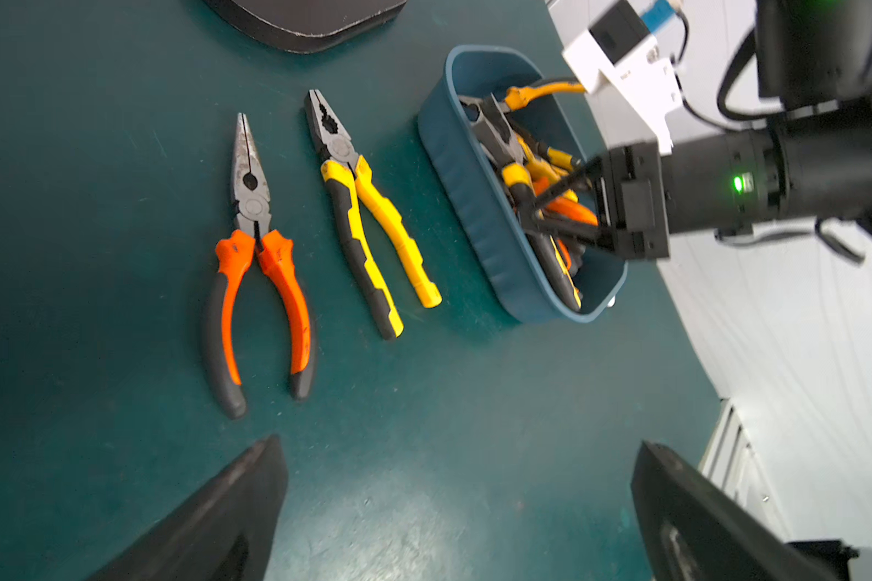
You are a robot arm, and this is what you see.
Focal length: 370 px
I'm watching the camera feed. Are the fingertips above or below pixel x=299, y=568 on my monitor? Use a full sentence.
The fingertips appear above pixel x=299, y=568 in the image.

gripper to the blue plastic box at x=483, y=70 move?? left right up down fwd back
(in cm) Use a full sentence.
The end effector reaches the blue plastic box with its fingertips after moving 2.2 centimeters right, 7.6 centimeters up and 33.3 centimeters forward.

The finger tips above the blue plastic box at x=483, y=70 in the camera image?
No.

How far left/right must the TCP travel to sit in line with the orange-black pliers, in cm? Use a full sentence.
In the left-right direction, the orange-black pliers are displaced from the claw by 11.7 centimeters left.

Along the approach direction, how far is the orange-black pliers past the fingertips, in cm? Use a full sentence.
Looking down the gripper's axis, the fingertips are behind the orange-black pliers by 12.8 centimeters.

